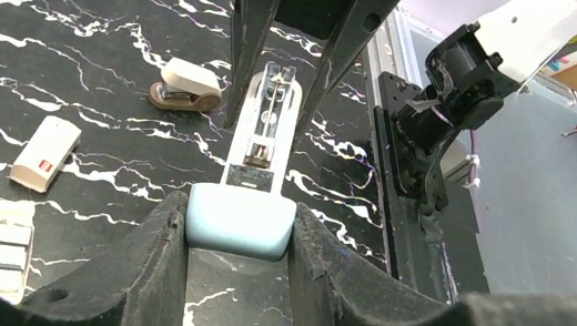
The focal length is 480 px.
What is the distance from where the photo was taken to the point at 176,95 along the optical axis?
43.9cm

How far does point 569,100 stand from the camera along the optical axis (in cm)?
95.8

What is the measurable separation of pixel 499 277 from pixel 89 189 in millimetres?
442

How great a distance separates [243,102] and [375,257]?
0.274 metres

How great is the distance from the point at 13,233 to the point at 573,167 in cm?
80.4

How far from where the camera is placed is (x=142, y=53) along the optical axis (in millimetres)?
467

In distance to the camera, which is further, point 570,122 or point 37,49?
point 570,122

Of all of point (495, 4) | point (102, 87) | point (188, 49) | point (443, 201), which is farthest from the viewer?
point (495, 4)

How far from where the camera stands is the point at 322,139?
531 mm

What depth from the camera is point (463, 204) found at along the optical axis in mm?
592

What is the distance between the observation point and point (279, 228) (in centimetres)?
12.3

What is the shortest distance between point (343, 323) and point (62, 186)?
1.090ft

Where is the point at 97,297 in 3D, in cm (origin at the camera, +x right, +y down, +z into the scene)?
(-2.9, 2.1, 7.2)

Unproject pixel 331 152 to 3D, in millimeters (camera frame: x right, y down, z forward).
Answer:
(45, -12, 525)

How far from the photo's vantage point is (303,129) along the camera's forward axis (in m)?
0.260

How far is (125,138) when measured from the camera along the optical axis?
40.2 centimetres

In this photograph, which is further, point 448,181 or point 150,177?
point 448,181

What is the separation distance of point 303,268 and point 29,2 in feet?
1.442

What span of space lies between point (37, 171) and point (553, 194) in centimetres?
67.8

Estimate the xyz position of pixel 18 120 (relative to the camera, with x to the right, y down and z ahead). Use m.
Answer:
(-0.214, -0.034, 0.360)

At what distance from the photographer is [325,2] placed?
0.262m

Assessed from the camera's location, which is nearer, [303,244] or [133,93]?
[303,244]

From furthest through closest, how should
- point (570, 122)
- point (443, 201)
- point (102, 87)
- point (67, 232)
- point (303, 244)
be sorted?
point (570, 122) → point (443, 201) → point (102, 87) → point (67, 232) → point (303, 244)
